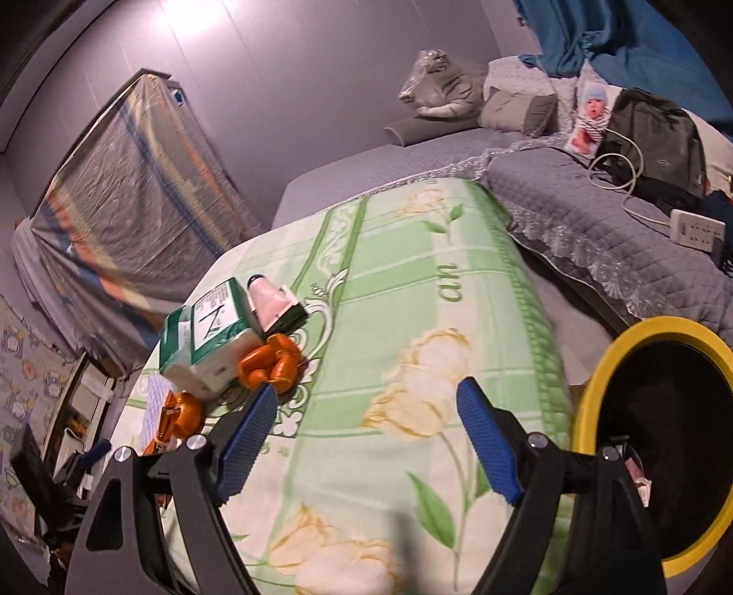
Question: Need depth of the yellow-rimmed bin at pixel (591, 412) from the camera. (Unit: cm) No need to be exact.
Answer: I'd estimate 17 centimeters.

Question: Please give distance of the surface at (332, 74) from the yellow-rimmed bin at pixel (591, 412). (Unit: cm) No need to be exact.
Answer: About 205 centimeters apart.

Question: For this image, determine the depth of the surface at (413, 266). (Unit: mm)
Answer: The surface at (413, 266) sits about 343 millimeters away.

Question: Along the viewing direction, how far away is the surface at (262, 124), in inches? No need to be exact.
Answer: 58 inches from the camera.

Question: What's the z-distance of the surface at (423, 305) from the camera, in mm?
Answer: 289 millimeters, roughly.

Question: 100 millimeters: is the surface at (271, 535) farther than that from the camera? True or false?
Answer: True.

